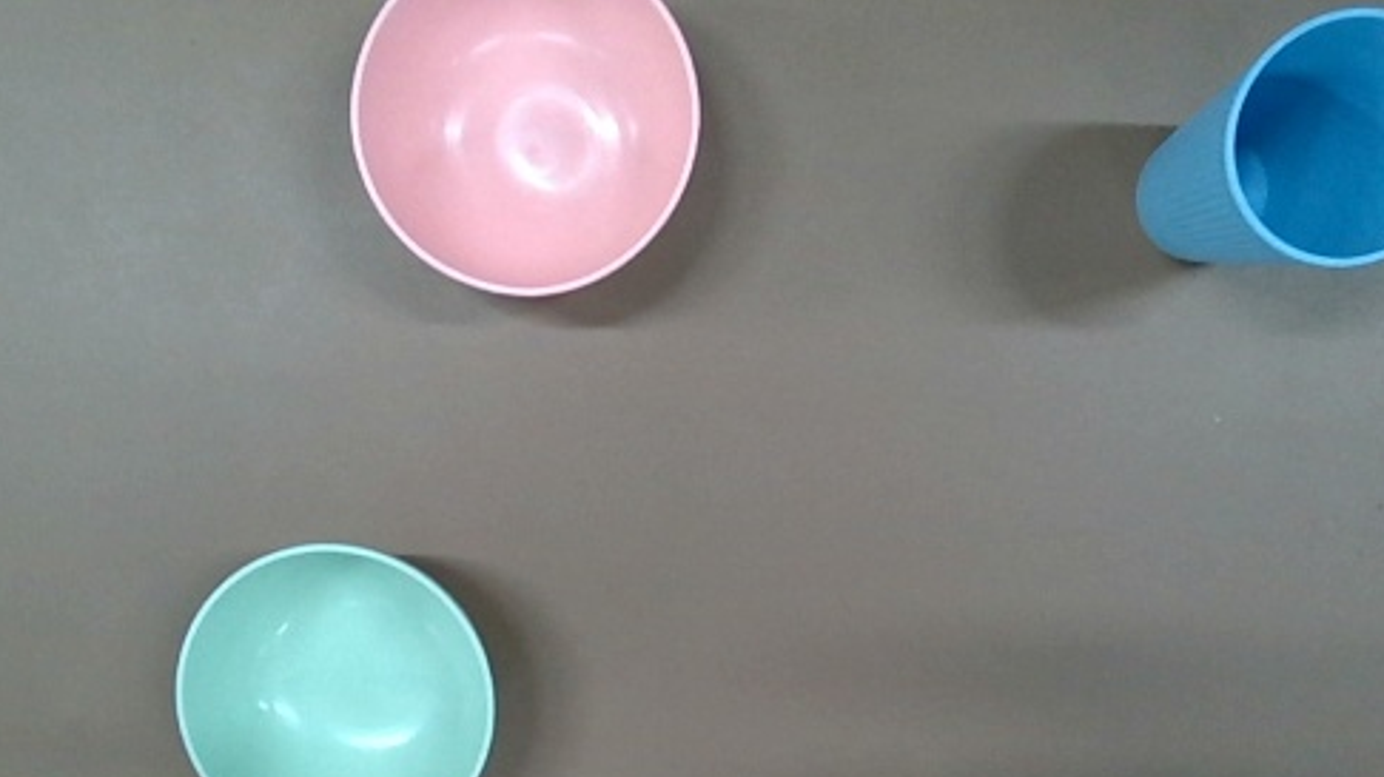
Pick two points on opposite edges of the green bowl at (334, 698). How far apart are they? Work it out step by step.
Real size ≈ 13.3 cm
Opposite edges: (177, 700), (494, 700)
Size in pixels = 494 - 177 = 317 px
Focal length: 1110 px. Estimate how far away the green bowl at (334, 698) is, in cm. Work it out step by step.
Depth = focal length · real size / size in pixels = 1110 · 13.3 / 317 = 46.6 cm
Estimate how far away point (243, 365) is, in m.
0.497
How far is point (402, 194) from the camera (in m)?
0.444
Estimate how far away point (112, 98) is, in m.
0.483
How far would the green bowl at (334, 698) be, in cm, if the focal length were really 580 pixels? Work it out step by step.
Depth = focal length · real size / size in pixels = 580 · 13.3 / 317 = 24.3 cm
